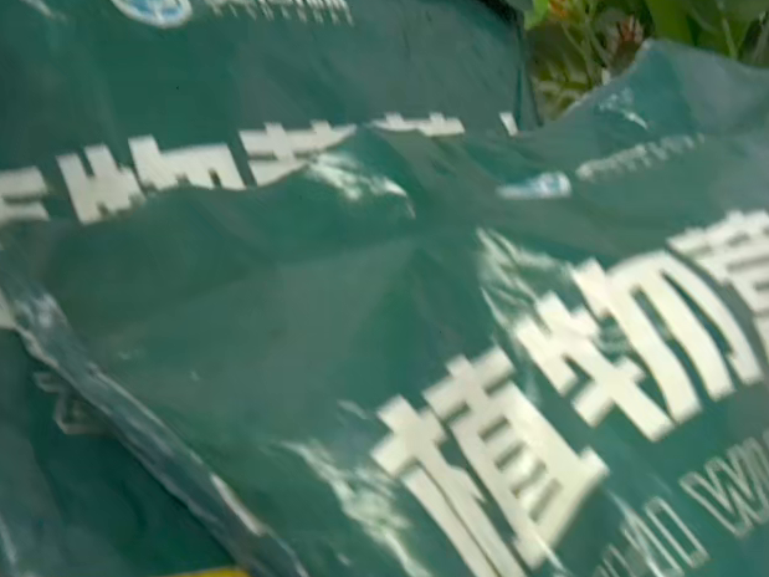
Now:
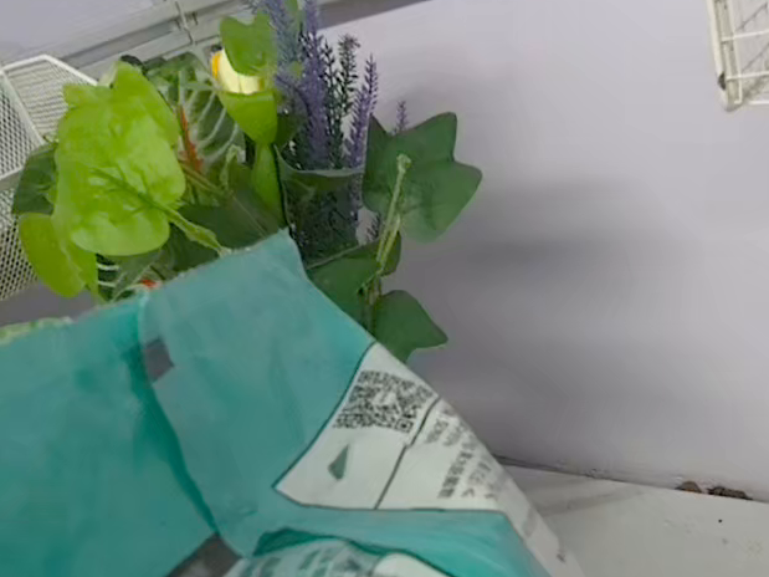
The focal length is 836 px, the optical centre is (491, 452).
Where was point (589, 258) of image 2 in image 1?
out of view
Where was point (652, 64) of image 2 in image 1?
out of view
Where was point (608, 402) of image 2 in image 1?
out of view
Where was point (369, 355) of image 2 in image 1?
moved
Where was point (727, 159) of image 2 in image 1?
out of view
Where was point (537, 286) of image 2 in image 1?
out of view
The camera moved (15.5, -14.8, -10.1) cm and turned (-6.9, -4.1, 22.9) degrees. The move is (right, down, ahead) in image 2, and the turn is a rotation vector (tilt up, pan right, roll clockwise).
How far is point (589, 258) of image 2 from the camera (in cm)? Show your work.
Same point in image 1: out of view, so can't triangulate
Estimated depth ~ 57.6 cm
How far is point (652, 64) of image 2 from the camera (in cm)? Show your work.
Same point in image 1: out of view, so can't triangulate
Estimated depth ~ 47.7 cm
